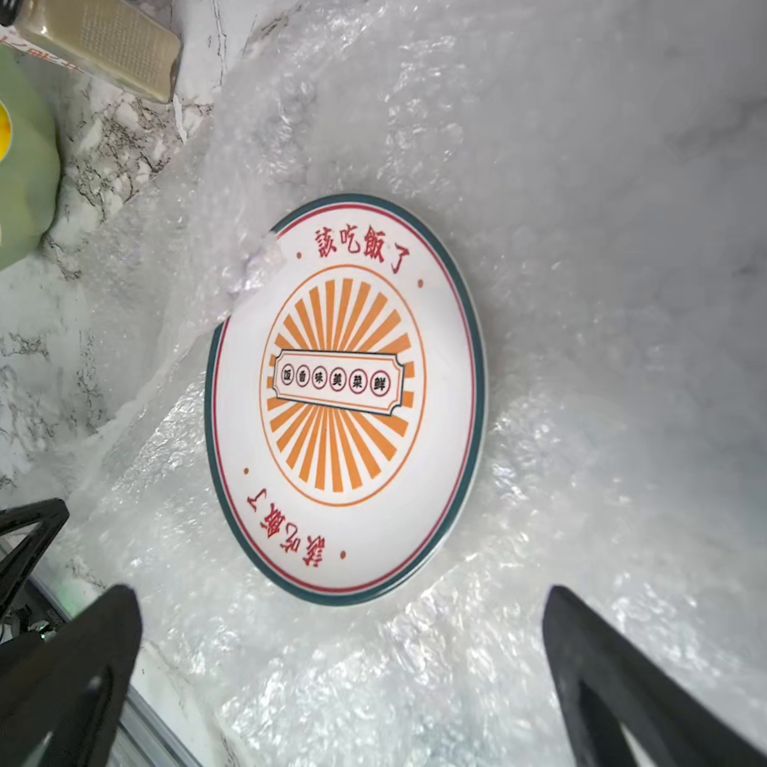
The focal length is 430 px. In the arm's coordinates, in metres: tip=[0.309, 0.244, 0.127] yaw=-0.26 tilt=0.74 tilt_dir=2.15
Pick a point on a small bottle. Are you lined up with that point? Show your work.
Small bottle: at (103, 38)
Where the gripper would land if lowered vertically: (489, 500)
Gap right in the image ≈ -0.220 m
Gap up in the image ≈ 0.244 m
Image right, in the arm's axes = (cos(yaw), sin(yaw)) = (cos(-0.26), sin(-0.26)) = (0.966, -0.257)
Image up, in the arm's axes = (-sin(yaw), cos(yaw)) = (0.257, 0.966)
Move = gap right × image right + gap up × image up = -0.220 × (0.966, -0.257) + 0.244 × (0.257, 0.966) = (-0.150, 0.292) m
Goal = tip + move = (0.309, 0.244) + (-0.150, 0.292) = (0.159, 0.536) m
Length of the move = √((-0.150)² + 0.292²) = 0.328 m
Lined up (within 0.02 m)? 0.328 ≥ 0.02, so no
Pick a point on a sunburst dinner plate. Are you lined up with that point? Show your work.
Sunburst dinner plate: at (345, 400)
Where the gripper would land if lowered vertically: (489, 500)
Gap right in the image ≈ -0.071 m
Gap up in the image ≈ 0.039 m
Image right, in the arm's axes = (cos(yaw), sin(yaw)) = (cos(-0.26), sin(-0.26)) = (0.966, -0.257)
Image up, in the arm's axes = (-sin(yaw), cos(yaw)) = (0.257, 0.966)
Move = gap right × image right + gap up × image up = -0.071 × (0.966, -0.257) + 0.039 × (0.257, 0.966) = (-0.059, 0.056) m
Goal = tip + move = (0.309, 0.244) + (-0.059, 0.056) = (0.250, 0.300) m
Length of the move = √((-0.059)² + 0.056²) = 0.081 m
Lined up (within 0.02 m)? 0.081 ≥ 0.02, so no
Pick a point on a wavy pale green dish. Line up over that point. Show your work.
Wavy pale green dish: at (23, 165)
Where the gripper would land if lowered vertically: (489, 500)
Gap right in the image ≈ -0.366 m
Gap up in the image ≈ 0.210 m
Image right, in the arm's axes = (cos(yaw), sin(yaw)) = (cos(-0.26), sin(-0.26)) = (0.966, -0.257)
Image up, in the arm's axes = (-sin(yaw), cos(yaw)) = (0.257, 0.966)
Move = gap right × image right + gap up × image up = -0.366 × (0.966, -0.257) + 0.210 × (0.257, 0.966) = (-0.300, 0.297) m
Goal = tip + move = (0.309, 0.244) + (-0.300, 0.297) = (0.009, 0.541) m
Length of the move = √((-0.300)² + 0.297²) = 0.422 m
Lined up to begin with (within 0.02 m)? 0.422 ≥ 0.02, so no
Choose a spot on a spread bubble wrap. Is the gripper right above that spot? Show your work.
Spread bubble wrap: at (573, 199)
Where the gripper would land if lowered vertically: (489, 500)
Gap right in the image ≈ 0.032 m
Gap up in the image ≈ 0.116 m
Image right, in the arm's axes = (cos(yaw), sin(yaw)) = (cos(-0.26), sin(-0.26)) = (0.966, -0.257)
Image up, in the arm's axes = (-sin(yaw), cos(yaw)) = (0.257, 0.966)
Move = gap right × image right + gap up × image up = 0.032 × (0.966, -0.257) + 0.116 × (0.257, 0.966) = (0.061, 0.104) m
Goal = tip + move = (0.309, 0.244) + (0.061, 0.104) = (0.370, 0.348) m
Length of the move = √(0.061² + 0.104²) = 0.121 m
Lined up (within 0.02 m)? 0.121 ≥ 0.02, so no
